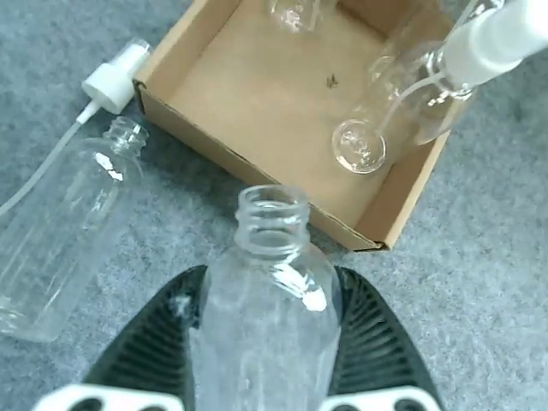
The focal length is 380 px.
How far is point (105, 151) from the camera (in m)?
0.21
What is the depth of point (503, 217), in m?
0.27
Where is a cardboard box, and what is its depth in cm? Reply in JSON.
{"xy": [235, 86], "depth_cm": 23.9}
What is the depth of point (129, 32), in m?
0.23
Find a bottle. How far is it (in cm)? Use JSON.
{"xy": [56, 237], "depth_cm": 20.0}
